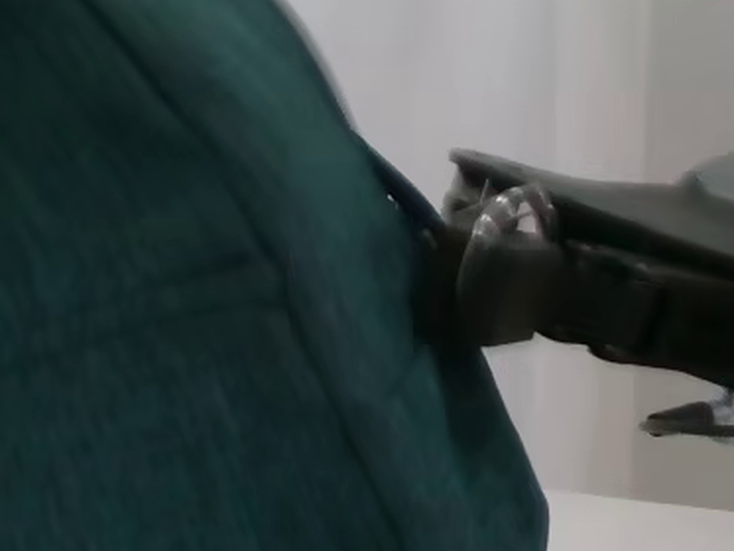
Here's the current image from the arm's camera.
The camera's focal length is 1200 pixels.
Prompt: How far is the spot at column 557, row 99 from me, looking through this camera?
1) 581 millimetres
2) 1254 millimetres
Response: 2)

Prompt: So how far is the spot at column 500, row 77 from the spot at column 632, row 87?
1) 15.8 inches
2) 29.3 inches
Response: 1)

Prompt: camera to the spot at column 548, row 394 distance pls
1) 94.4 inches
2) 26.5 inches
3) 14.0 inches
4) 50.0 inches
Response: 4)

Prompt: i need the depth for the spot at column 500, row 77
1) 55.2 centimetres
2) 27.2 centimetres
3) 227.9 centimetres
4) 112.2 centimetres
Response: 4)

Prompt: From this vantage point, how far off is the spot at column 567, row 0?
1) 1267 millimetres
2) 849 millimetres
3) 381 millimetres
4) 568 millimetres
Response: 1)

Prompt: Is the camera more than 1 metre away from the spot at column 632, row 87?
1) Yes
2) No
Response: 1)

